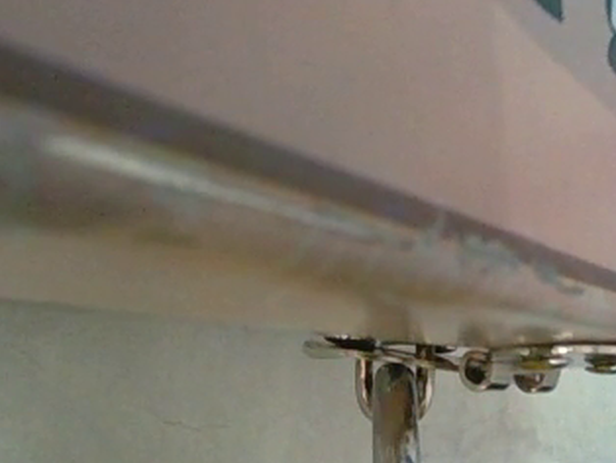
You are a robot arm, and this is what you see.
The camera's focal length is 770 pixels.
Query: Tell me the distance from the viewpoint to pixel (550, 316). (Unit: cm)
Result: Approx. 7.8 cm.
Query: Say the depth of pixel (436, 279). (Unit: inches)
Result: Approx. 2.5 in.
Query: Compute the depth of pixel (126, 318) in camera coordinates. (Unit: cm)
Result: Approx. 13.3 cm.
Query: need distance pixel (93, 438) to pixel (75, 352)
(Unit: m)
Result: Approx. 0.014 m.
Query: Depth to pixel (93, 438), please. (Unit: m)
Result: Approx. 0.127 m.
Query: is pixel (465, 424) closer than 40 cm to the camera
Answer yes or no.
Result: Yes.
